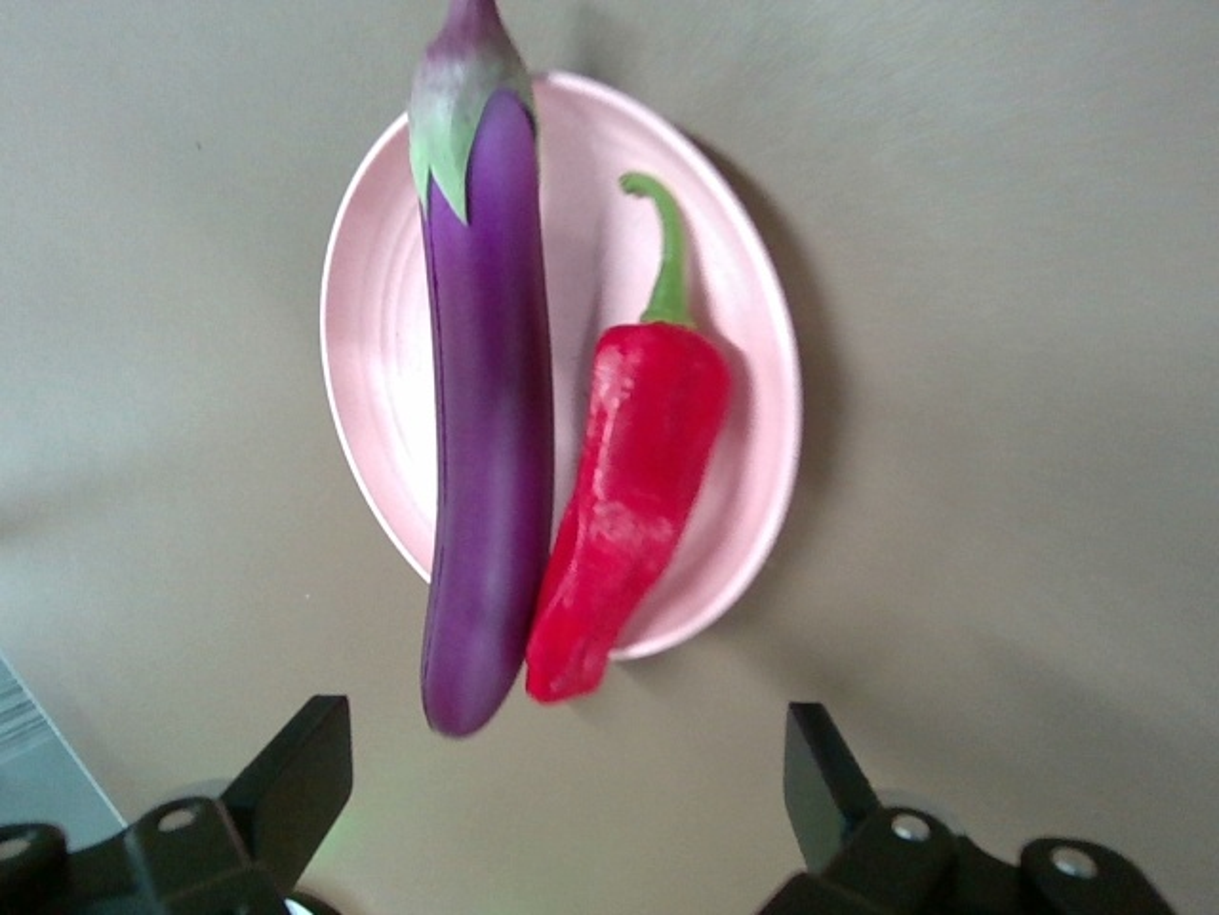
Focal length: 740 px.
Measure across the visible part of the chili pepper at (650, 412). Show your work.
True size: about 14.8 cm
Edge pixels: (595, 688), (685, 241)
Apparent size = sqrt((685 - 595)^2 + (688 - 241)^2) = 456 px
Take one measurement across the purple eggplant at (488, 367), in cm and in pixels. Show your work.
True size: about 3.5 cm
Edge pixels: (434, 368), (548, 366)
Apparent size = sqrt((548 - 434)^2 + (368 - 366)^2) = 114 px
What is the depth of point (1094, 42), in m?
0.167
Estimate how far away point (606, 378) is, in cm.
21.5
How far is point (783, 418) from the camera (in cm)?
20.9
